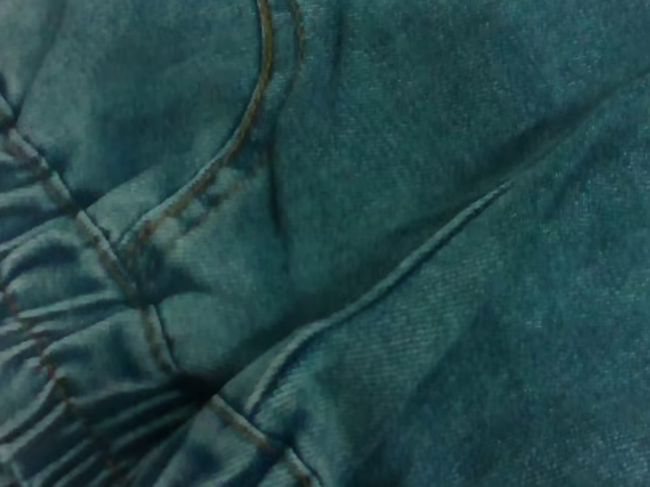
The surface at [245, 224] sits 22.6 cm from the camera.
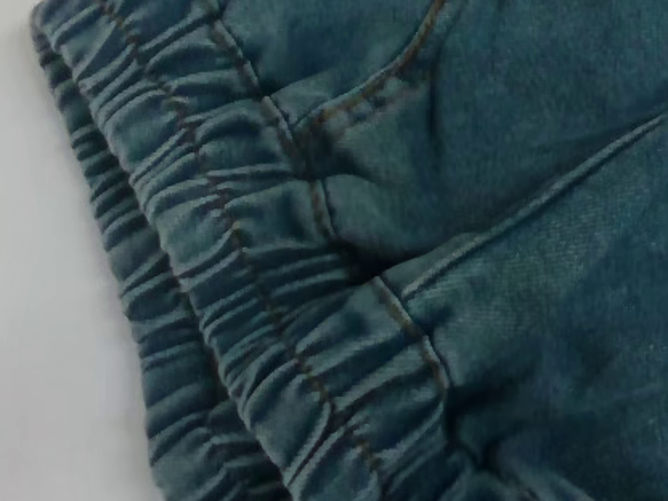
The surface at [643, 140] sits 25.2 cm from the camera.
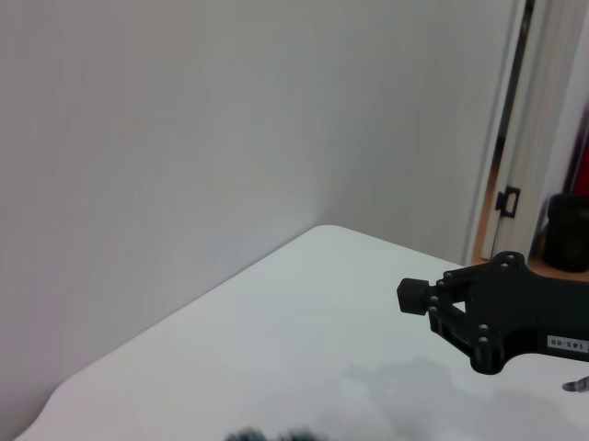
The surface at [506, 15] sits 97.5 cm from the camera.
